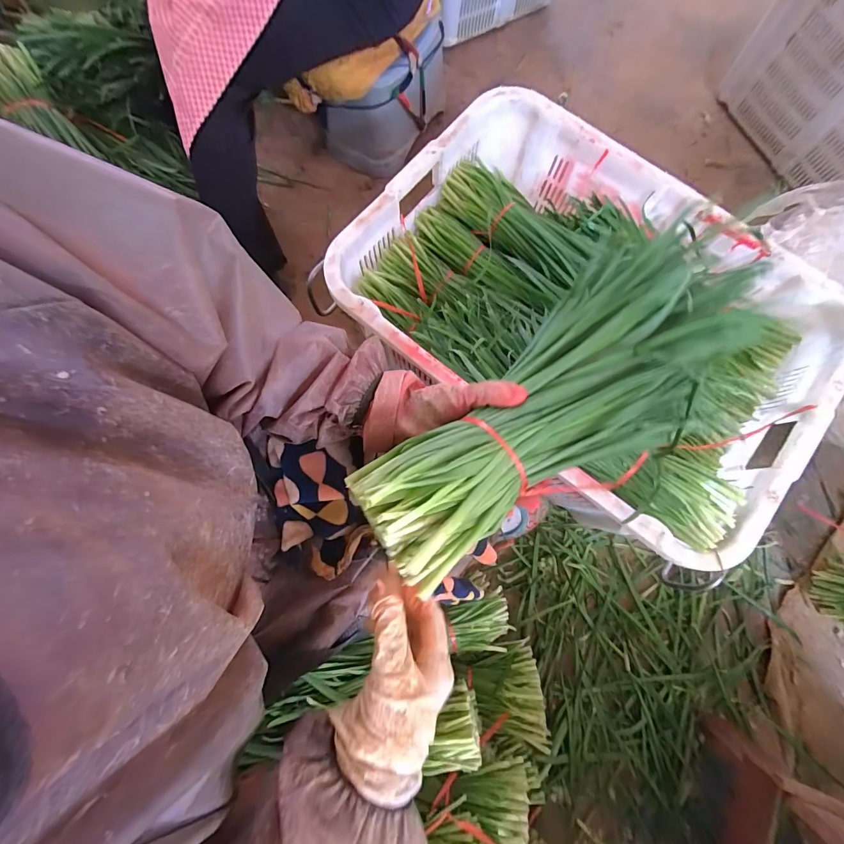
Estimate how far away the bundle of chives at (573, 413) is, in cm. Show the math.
Opposite edges: (408, 586), (754, 266)
True span ≈ 38.2 cm
Span in the image = √((754 − 408)² + (586 − 266)²) = 471 px
Focal length ≈ 390 px
Depth = focal length × true span / span in the image = 390 × 38.2 / 471 = 31.6 cm
